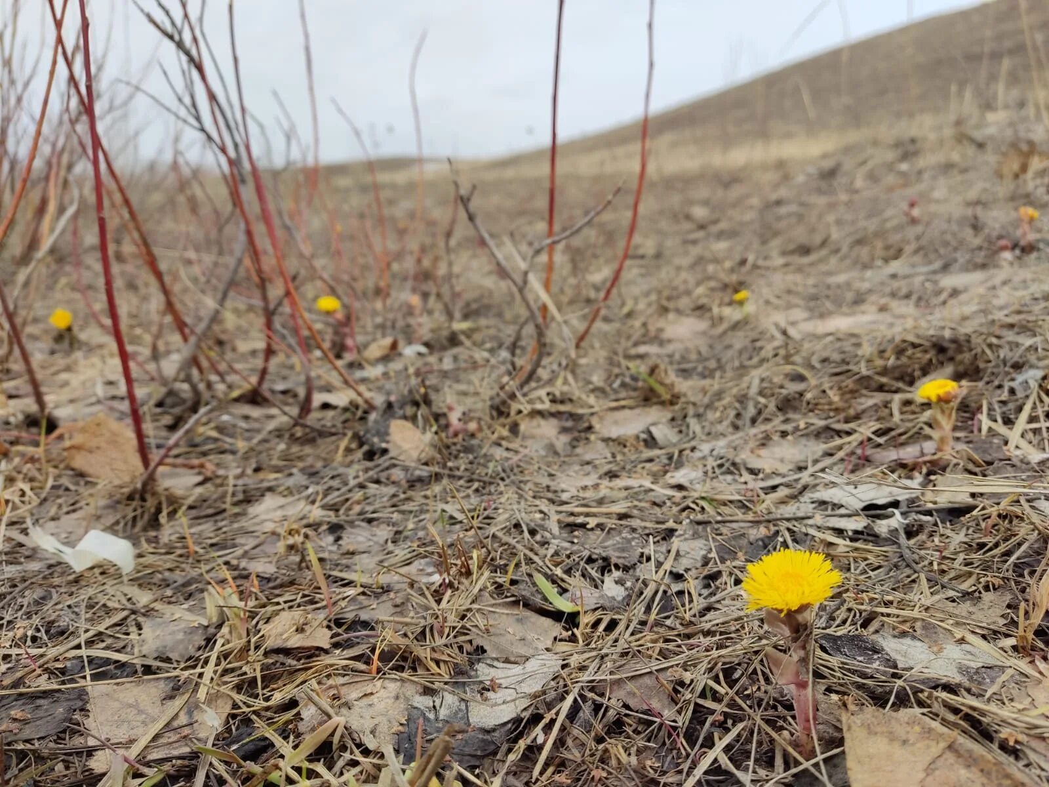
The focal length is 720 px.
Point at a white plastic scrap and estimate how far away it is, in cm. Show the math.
Pixel: (87, 549)
Opposite edges: (29, 538), (134, 556)
Size in the image = √((134 − 29)² + (556 − 538)²) = 107 px
Actual size ≈ 4.3 cm
Depth = focal length × actual size / size in the image = 720 × 4.3 / 107 = 28.9 cm
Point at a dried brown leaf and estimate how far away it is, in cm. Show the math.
Pixel: (104, 450)
Opposite edges: (69, 427), (141, 475)
Size in the image = √((141 − 69)² + (475 − 427)²) = 87 px
Actual size ≈ 4.4 cm
Depth = focal length × actual size / size in the image = 720 × 4.4 / 87 = 36.4 cm
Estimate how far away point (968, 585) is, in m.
0.246
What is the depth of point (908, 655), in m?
0.226
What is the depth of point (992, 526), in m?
0.262
